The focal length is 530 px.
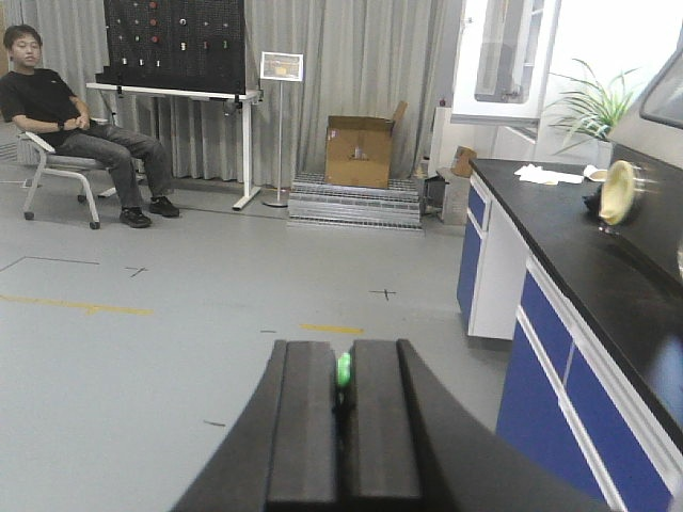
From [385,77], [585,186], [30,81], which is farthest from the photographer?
[385,77]

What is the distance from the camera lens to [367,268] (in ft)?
9.795

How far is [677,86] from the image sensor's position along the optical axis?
3.781 feet

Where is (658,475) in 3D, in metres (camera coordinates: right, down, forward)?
(0.423, 0.315, 0.704)

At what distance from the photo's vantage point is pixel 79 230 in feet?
10.666

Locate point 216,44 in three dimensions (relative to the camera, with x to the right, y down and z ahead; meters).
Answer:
(-0.832, -1.308, 3.564)

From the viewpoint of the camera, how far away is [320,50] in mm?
4200

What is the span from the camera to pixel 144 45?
3.605m

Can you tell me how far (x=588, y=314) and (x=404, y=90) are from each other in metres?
3.534

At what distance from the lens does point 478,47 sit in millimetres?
2213

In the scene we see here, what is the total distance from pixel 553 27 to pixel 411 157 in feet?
7.254

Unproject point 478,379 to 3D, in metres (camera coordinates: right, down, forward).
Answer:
(0.524, 0.533, 2.004)

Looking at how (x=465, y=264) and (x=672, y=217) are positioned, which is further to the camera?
(x=465, y=264)

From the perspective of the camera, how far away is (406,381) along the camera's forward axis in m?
0.100

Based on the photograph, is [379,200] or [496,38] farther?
[379,200]

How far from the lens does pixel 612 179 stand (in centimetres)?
127.2

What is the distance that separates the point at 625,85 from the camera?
86.36 inches

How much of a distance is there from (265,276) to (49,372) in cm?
113.2

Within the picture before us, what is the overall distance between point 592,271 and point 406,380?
3.684ft

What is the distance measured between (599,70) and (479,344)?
1.237m

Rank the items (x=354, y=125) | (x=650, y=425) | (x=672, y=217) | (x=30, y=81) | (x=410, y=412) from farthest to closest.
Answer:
(x=354, y=125) > (x=30, y=81) > (x=672, y=217) > (x=650, y=425) > (x=410, y=412)

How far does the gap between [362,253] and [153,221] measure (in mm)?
1425

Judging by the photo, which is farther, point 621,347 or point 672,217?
point 672,217
